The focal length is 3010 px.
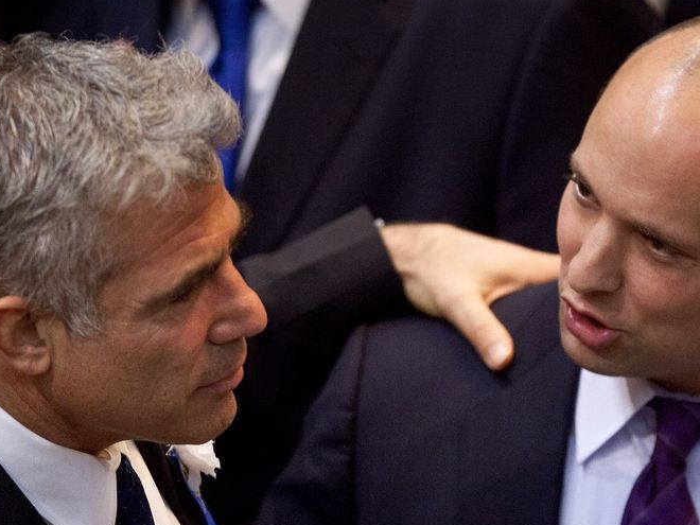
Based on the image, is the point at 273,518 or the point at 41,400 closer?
the point at 41,400

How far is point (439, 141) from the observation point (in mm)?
6064

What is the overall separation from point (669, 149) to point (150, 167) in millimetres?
856

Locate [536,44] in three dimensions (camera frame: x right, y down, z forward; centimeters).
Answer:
(36, -42, 586)

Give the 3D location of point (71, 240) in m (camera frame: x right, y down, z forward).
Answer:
(-0.31, -0.03, 3.41)

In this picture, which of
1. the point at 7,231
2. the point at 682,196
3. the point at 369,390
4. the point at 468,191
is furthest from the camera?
the point at 468,191

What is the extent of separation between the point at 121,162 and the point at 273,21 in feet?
9.70

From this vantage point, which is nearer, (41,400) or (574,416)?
(41,400)

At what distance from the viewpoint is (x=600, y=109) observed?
165 inches

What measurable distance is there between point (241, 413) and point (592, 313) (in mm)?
1288

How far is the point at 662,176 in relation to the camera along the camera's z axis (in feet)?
13.2

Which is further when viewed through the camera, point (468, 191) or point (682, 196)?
point (468, 191)

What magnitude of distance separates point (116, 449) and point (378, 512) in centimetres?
86

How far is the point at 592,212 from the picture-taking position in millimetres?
4269

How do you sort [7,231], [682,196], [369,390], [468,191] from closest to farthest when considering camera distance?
[7,231] < [682,196] < [369,390] < [468,191]

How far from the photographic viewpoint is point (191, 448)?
4.44 m

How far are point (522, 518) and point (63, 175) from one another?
1463 millimetres

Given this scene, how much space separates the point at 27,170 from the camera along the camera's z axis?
11.1ft

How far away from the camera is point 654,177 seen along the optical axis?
13.2 ft

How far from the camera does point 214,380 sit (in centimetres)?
385

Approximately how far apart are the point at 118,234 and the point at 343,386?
4.78 ft

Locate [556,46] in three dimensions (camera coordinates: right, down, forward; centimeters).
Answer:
(40, -42, 584)

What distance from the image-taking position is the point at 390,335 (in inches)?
199
